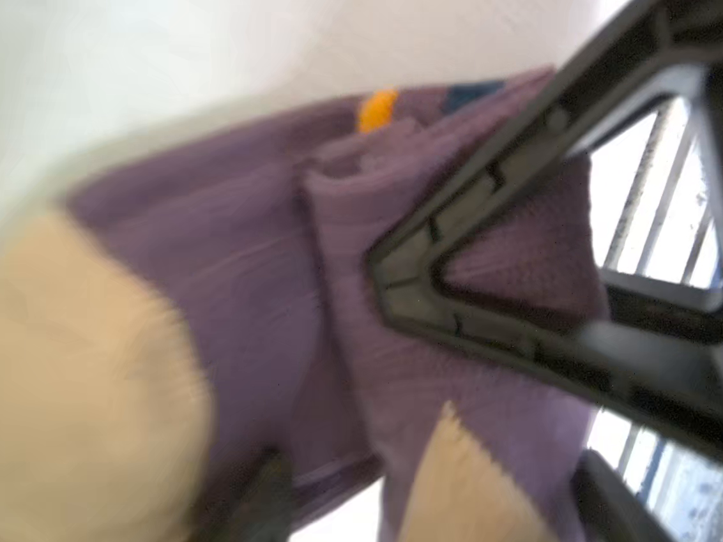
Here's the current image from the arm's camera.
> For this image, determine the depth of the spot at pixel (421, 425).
0.085 m
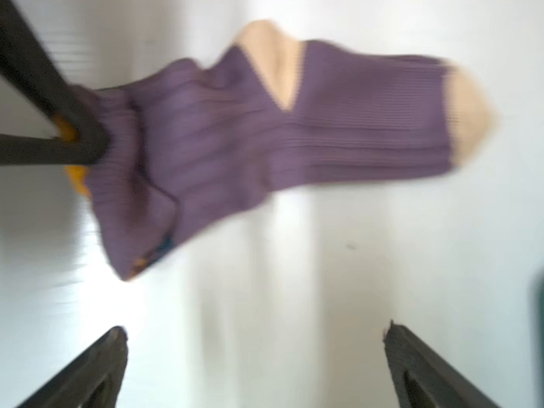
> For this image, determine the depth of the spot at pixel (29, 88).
0.101 m
